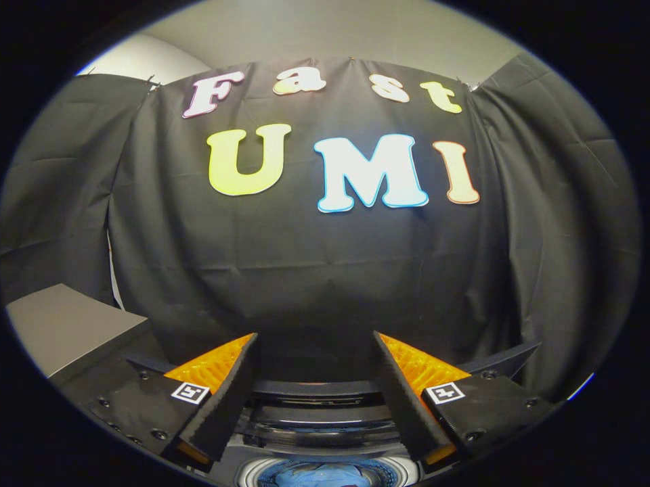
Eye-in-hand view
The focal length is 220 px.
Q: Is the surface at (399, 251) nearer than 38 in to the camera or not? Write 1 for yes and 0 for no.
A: 1
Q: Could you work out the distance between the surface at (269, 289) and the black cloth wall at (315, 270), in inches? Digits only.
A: 6.7
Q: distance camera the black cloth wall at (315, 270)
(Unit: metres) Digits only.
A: 0.689
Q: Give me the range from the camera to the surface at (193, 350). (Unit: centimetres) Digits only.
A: 68.3
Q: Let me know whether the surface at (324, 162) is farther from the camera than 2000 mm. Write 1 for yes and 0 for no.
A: 0
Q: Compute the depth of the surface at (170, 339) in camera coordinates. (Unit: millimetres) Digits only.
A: 663
